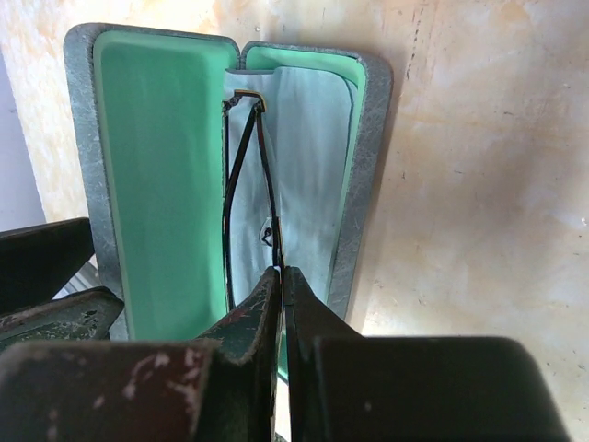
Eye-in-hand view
What's the depth to the sunglasses at (x=242, y=152)?

14.3 centimeters

Estimate the distance from the camera to the light blue cloth at (x=308, y=147).

15.0 centimeters

Which of point (x=297, y=320) and point (x=145, y=157) is at the front, depth-wise?

point (x=297, y=320)

Estimate depth: point (x=179, y=244).

16.1 centimeters

How far apart, point to point, are the light blue cloth at (x=308, y=147) and the sunglasses at (x=242, y=152)?

2.8 centimeters

Point (x=135, y=122) — depth?

12.4 centimeters

Please report the distance between the lens and point (x=571, y=18).

9.1 centimeters

